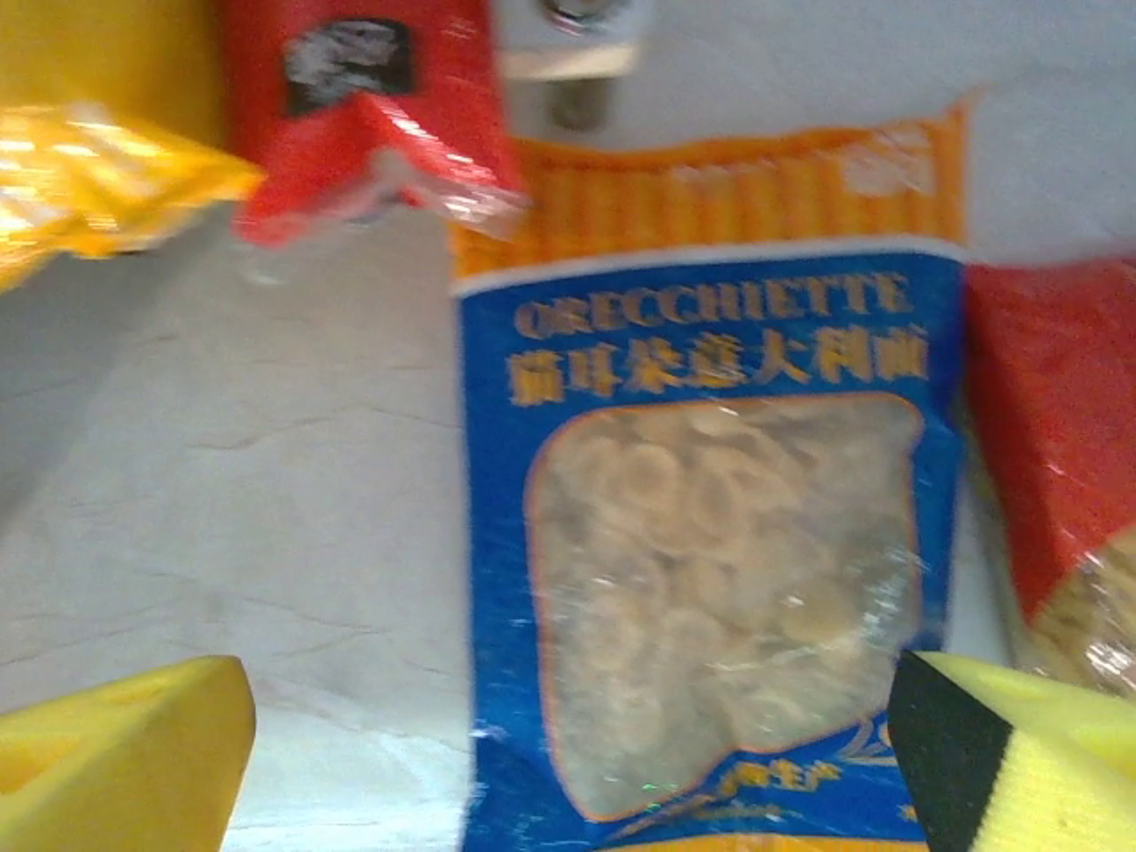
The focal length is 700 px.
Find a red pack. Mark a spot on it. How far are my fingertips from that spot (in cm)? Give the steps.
Where the fingertips would meet: at (570, 691), depth ≈ 9.3 cm
Red pack: at (338, 80), depth ≈ 16.9 cm
Forward = object depth − fingertip depth = 16.9 − 9.3 = 7.6 cm
Right of the fingertips ≈ -5.5 cm
Down from the fingertips ≈ -12.0 cm
Total distance = √(forward² + right² + down²) = √(7.6² + (-5.5)² + (-12.0)²) = 15.2 cm
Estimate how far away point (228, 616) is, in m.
0.261
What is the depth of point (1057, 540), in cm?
21.7
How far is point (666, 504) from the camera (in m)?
0.219
